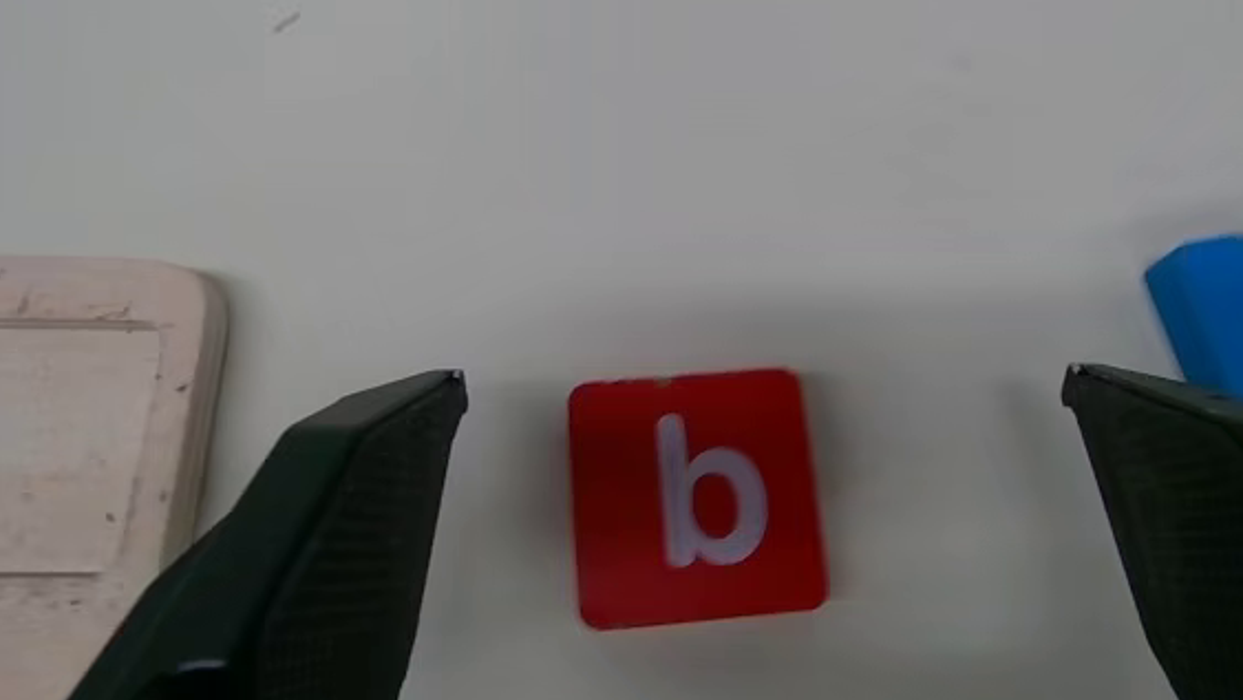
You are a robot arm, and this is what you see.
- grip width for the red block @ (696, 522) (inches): 1.2
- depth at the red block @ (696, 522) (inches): 4.3
